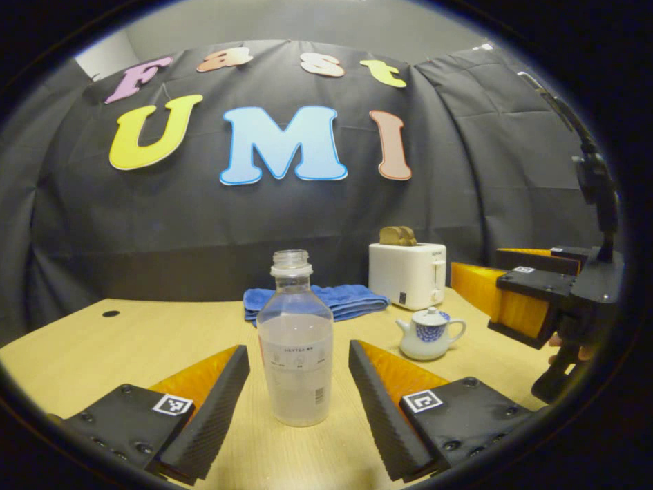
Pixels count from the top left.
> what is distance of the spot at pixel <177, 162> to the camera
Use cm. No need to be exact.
Somewhere near 52 centimetres.
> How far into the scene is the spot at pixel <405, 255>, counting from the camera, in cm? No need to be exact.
Its depth is about 54 centimetres.
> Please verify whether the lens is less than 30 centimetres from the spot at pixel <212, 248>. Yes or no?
no
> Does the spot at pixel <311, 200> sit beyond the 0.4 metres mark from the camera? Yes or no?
yes
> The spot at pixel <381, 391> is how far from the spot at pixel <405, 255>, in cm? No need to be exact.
roughly 49 centimetres
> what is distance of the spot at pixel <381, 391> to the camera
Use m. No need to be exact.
The spot at pixel <381, 391> sits about 0.08 metres away.
